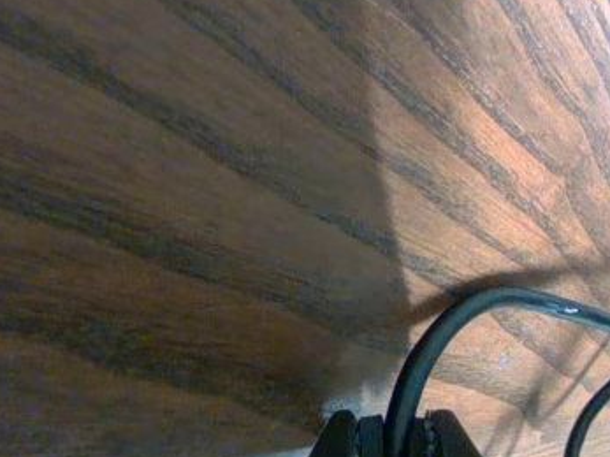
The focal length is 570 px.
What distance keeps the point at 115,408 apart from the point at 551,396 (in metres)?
0.136

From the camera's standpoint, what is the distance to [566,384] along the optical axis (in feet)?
0.548

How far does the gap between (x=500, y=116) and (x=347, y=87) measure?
0.119ft

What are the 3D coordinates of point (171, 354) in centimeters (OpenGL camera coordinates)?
(-1.6, -1.5, -7.1)

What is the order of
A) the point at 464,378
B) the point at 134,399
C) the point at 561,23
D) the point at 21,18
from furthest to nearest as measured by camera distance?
1. the point at 464,378
2. the point at 561,23
3. the point at 134,399
4. the point at 21,18

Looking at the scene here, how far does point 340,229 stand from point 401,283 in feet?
0.065

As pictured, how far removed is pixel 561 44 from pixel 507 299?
5.1 cm

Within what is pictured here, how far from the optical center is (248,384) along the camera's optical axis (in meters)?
0.081

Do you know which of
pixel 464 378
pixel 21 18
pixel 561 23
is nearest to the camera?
pixel 21 18

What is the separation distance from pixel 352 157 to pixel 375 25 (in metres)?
0.017

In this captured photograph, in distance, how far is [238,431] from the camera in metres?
0.083

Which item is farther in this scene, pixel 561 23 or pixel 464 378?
pixel 464 378

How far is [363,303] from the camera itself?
0.296 ft

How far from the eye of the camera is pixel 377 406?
0.340 feet

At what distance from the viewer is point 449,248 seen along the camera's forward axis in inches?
3.93

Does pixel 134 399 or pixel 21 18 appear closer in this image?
pixel 21 18

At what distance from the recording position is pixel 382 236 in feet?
0.286

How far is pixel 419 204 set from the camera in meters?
0.090

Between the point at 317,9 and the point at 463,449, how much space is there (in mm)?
59

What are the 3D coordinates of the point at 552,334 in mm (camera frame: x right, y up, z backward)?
(66, -28, -144)

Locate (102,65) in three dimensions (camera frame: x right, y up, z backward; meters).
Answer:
(-0.018, 0.015, -0.055)

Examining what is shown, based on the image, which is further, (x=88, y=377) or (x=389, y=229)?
(x=389, y=229)

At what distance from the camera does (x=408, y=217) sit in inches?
3.52
